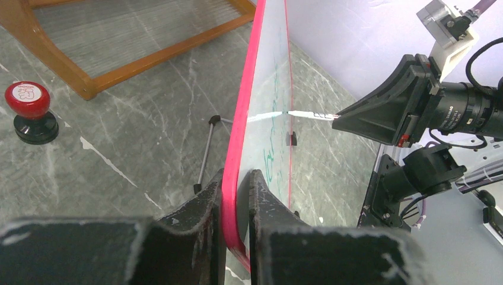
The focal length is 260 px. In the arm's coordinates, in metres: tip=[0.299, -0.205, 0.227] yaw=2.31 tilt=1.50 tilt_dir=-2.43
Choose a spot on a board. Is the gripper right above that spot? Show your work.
Board: at (259, 151)
Where the gripper would land: (240, 174)
Gap right in the image ≈ 0.011 m
Gap up in the image ≈ 0.017 m
Image right, in the arm's axes = (cos(yaw), sin(yaw)) = (cos(2.31), sin(2.31)) = (-0.674, 0.739)
Image up, in the arm's axes = (-sin(yaw), cos(yaw)) = (-0.739, -0.674)
Move = gap right × image right + gap up × image up = 0.011 × (-0.674, 0.739) + 0.017 × (-0.739, -0.674) = (-0.020, -0.003) m
Target = tip + move = (0.299, -0.205) + (-0.020, -0.003) = (0.279, -0.208) m
Distance to move = √((-0.020)² + (-0.003)²) = 0.02022 m
Lined up (within 0.02 m)? 0.02022 ≥ 0.02, so no
